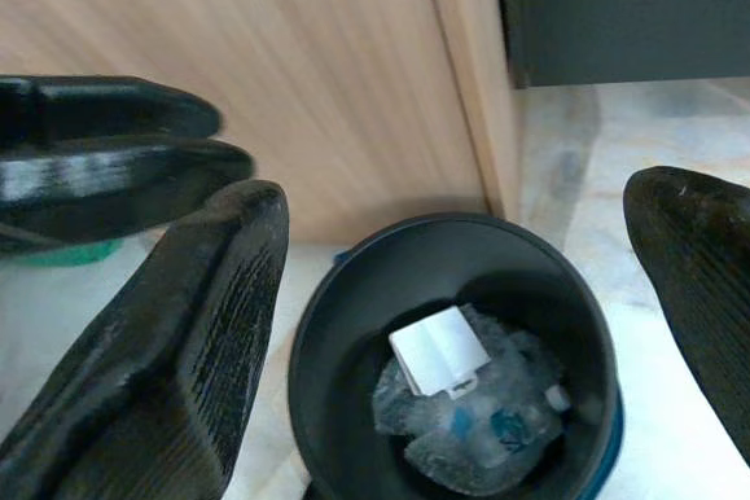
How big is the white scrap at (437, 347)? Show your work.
Real size ≈ 9.7 cm
Opposite edges: (423, 317), (461, 396)
Size in the image = √((461 − 423)² + (396 − 317)²) = 88 px
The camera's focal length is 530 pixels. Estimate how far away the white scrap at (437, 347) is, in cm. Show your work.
Depth = focal length × real size / size in the image = 530 × 9.7 / 88 = 58.4 cm
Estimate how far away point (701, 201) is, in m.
0.076
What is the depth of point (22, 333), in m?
0.990
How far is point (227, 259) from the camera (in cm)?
6.8
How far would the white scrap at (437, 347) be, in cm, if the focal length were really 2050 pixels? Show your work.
Depth = focal length × real size / size in the image = 2050 × 9.7 / 88 = 226.0 cm
